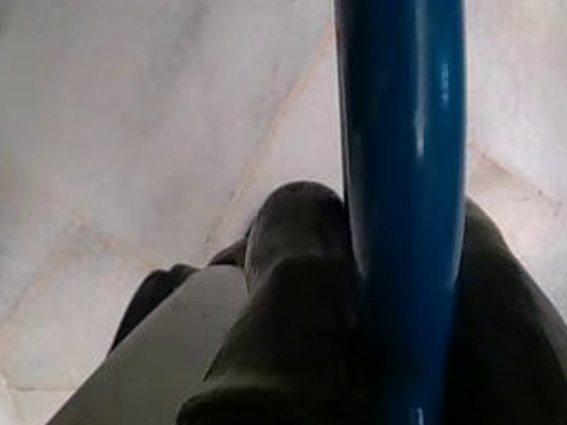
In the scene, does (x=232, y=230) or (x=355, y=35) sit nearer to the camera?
(x=355, y=35)

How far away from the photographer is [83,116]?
56.5cm

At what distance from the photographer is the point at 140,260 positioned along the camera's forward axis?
1.904 ft

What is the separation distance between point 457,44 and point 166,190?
525mm

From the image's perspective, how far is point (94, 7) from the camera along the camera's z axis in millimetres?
555

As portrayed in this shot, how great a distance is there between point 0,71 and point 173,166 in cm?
16.4

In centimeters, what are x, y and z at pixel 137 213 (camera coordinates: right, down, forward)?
(-12.2, 0.0, 57.6)

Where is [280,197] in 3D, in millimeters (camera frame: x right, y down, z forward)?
(0, -3, 108)

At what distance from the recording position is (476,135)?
0.575 m

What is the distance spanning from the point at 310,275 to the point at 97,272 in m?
0.535

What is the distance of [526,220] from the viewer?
0.585 meters

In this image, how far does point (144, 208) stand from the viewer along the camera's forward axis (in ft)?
1.887

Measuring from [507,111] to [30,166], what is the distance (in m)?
0.399

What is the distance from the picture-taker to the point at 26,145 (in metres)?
0.568

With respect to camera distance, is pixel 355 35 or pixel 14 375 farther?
pixel 14 375

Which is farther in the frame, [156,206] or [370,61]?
[156,206]

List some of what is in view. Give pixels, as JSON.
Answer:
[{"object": "blue hanger", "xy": [396, 104]}]

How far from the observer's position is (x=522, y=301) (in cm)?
6.9
